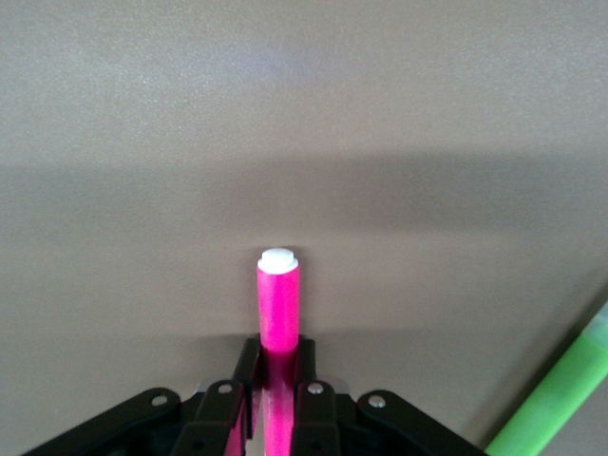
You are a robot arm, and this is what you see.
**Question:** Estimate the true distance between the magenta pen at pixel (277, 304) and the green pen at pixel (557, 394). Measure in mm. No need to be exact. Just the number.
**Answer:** 126

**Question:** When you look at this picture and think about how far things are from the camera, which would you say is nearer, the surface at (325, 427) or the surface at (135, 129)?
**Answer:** surface at (325, 427)

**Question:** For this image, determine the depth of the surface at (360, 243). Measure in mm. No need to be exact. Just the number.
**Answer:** 148

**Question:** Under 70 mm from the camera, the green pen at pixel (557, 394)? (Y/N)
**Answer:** N

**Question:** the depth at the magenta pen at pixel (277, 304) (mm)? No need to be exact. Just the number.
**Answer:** 137

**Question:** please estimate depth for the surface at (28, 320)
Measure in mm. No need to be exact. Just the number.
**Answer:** 159

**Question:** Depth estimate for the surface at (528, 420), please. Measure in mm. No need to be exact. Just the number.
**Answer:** 159

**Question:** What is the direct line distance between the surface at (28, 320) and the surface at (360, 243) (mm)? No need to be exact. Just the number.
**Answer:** 148

